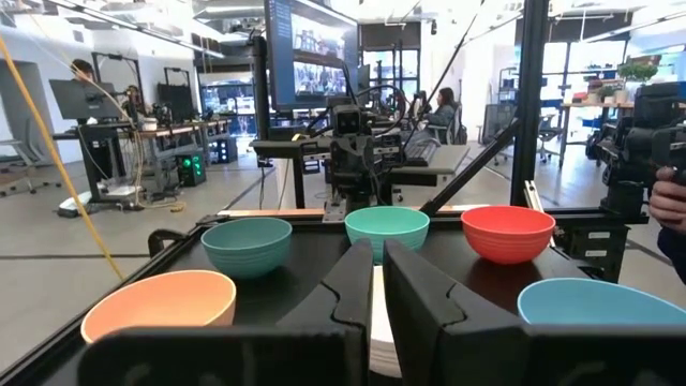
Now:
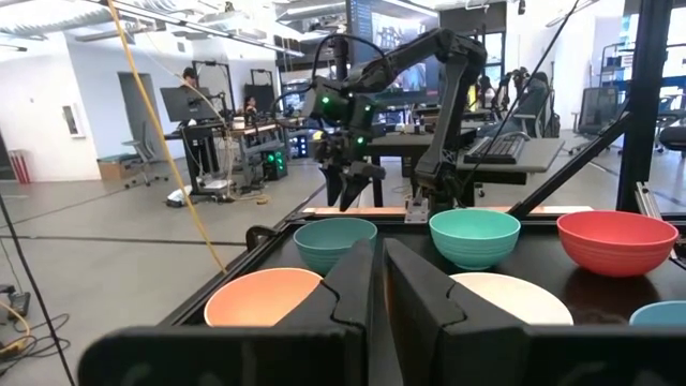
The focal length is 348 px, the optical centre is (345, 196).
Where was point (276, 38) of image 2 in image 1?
[193, 36]
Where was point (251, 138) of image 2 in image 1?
[164, 141]
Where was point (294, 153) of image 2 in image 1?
[213, 159]
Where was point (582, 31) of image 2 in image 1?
[483, 55]
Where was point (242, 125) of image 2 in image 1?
[154, 127]
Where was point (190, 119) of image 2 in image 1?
[89, 117]
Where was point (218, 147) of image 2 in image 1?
[124, 150]
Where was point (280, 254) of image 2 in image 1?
[189, 258]
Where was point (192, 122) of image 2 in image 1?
[92, 121]
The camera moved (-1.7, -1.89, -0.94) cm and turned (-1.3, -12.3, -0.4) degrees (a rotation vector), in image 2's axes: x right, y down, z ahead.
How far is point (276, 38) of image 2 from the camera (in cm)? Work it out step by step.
Match in image 1: (193, 36)
Lens distortion: small
With the camera's turn undone = (193, 36) rotated by (1.3, 12.3, 0.4) degrees = (275, 36)
Disparity in y = 36 - 38 = -2 px, too small to triangulate
Depth ~ 566.9 cm
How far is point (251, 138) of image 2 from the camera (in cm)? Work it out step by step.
Match in image 1: (164, 141)
Lens distortion: small
With the camera's turn undone = (164, 141) rotated by (1.3, 12.3, 0.4) degrees = (250, 137)
Disparity in x = 250 - 251 = -1 px, too small to triangulate
Depth ~ 522.5 cm
